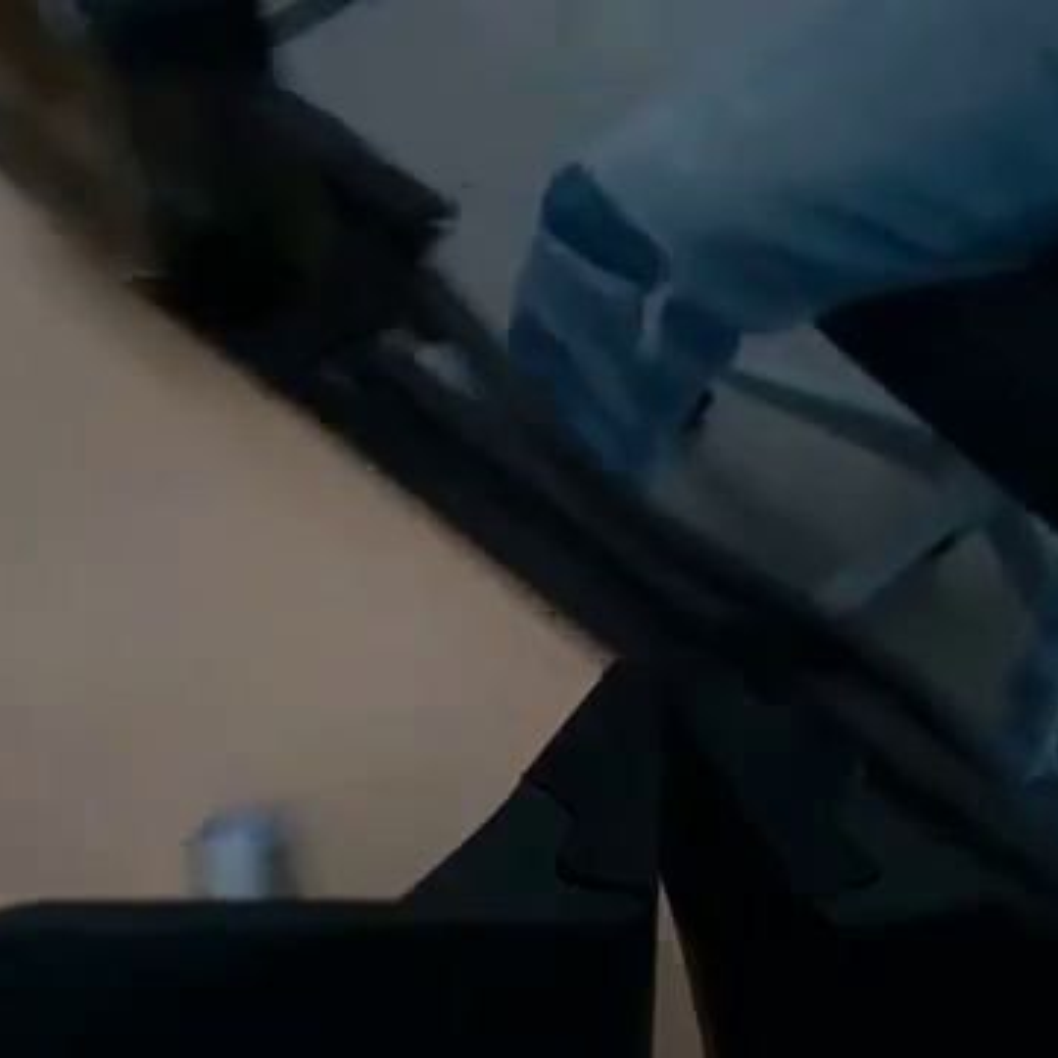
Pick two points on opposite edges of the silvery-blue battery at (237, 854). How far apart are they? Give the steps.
True span ≈ 1.1 cm
Edges: (190, 859), (286, 849)
Span in pixels = √((286 - 190)² + (859 - 849)²) = 97 px
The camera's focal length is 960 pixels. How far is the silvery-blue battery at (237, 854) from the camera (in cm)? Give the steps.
Distance from the camera = focal length · true span / span in pixels = 960 · 1.1 / 97 = 10.9 cm
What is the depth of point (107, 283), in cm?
15.5
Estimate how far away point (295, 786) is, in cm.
11.7
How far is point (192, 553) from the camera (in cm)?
13.2
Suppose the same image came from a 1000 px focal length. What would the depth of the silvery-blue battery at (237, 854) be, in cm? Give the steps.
Distance from the camera = focal length · true span / span in pixels = 1000 · 1.1 / 97 = 11.3 cm
